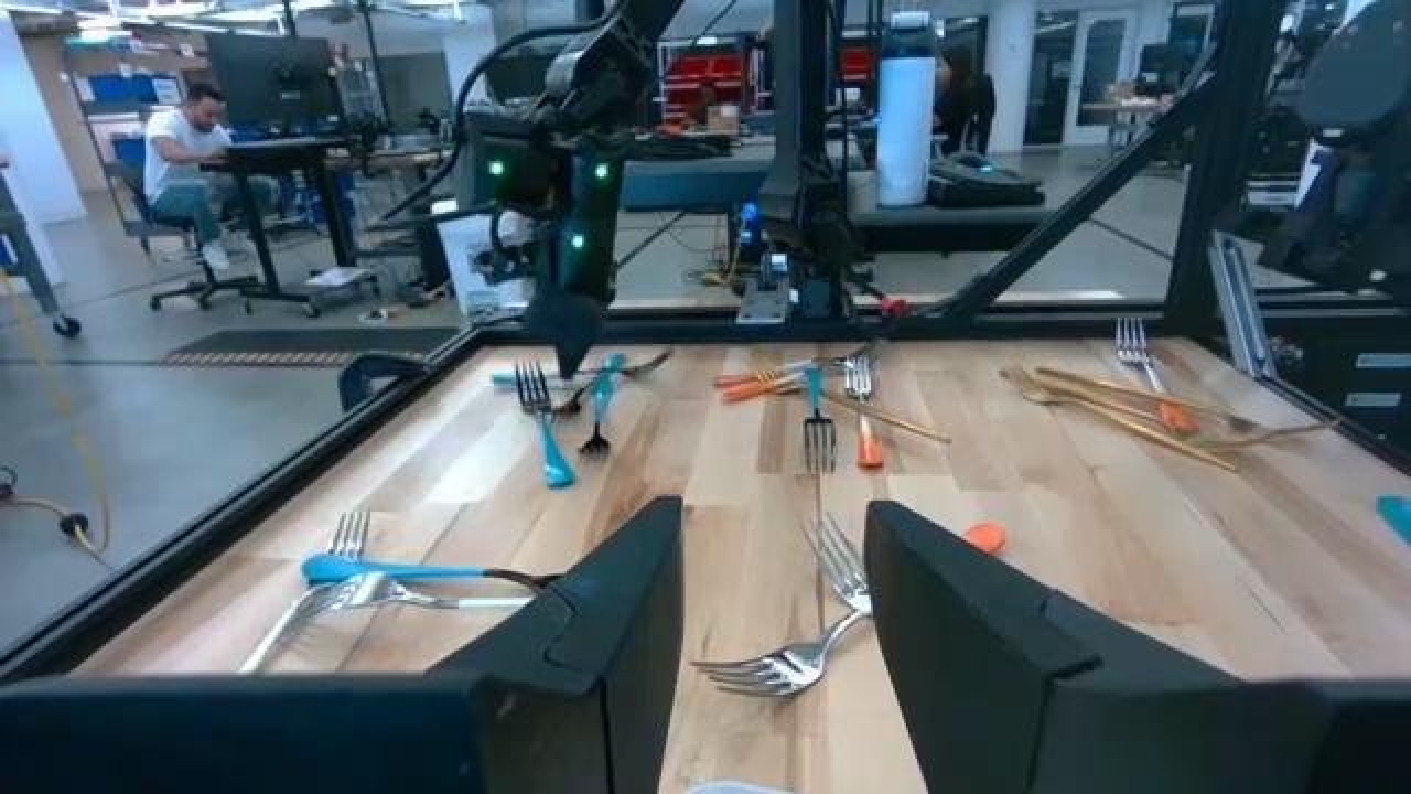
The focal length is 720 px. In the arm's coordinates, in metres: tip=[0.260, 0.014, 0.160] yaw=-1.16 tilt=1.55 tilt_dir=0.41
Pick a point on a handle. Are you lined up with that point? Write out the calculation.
Handle: pixel (561, 477)
Spot straight below the gripper: below the image
Error right in the image ~ -0.123 m
Error up in the image ~ 0.343 m
Image right, in the arm's axes = (cos(yaw), sin(yaw)) = (cos(-1.16), sin(-1.16)) = (0.399, -0.917)
Image up, in the arm's axes = (-sin(yaw), cos(yaw)) = (0.917, 0.399)
Move = error right * image right + error up * image up = -0.123 * (0.399, -0.917) + 0.343 * (0.917, 0.399) = (0.265, 0.250) m
New position = tip + move = (0.260, 0.014) + (0.265, 0.250) = (0.525, 0.264) m
Distance to move = sqrt(0.265**2 + 0.250**2) = 0.364 m
Lined up (within 0.02 m)? 0.364 >= 0.02, so no
